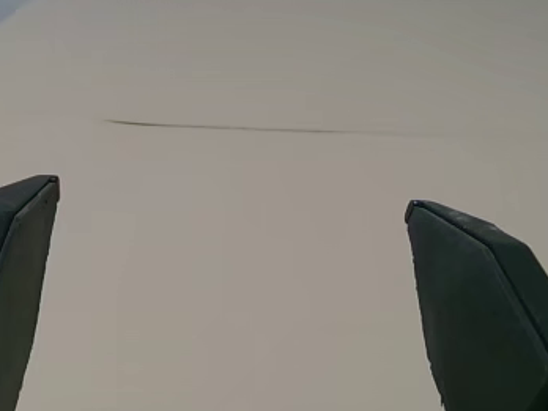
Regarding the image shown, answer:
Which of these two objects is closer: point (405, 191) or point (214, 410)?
point (214, 410)

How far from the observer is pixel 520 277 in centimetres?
9.6

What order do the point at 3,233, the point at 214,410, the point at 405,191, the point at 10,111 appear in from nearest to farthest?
the point at 3,233 < the point at 214,410 < the point at 405,191 < the point at 10,111

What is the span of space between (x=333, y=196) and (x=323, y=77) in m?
0.189

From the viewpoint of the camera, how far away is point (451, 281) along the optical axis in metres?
0.111

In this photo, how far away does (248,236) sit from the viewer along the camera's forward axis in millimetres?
311

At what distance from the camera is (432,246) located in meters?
0.118

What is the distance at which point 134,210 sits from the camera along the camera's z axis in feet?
1.085

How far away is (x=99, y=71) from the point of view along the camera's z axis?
1.740 ft

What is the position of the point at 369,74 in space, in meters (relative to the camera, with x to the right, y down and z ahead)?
(0.075, -0.106, 0.513)

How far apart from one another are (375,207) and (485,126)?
131 millimetres

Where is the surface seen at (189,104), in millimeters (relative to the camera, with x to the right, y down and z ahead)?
(-63, -75, 459)

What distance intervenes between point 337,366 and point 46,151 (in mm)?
249

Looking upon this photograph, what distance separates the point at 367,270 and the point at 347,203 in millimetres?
59

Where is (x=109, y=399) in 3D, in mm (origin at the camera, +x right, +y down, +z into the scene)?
(-59, 69, 218)

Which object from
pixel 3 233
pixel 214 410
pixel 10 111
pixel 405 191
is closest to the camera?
pixel 3 233

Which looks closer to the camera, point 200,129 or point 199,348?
point 199,348

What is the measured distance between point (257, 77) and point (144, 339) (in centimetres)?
30.9

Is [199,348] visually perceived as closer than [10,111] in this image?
Yes

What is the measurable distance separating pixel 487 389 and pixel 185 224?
9.33 inches

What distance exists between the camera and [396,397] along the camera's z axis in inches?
8.82

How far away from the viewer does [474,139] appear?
406 mm

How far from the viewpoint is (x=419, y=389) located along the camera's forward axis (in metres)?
0.228
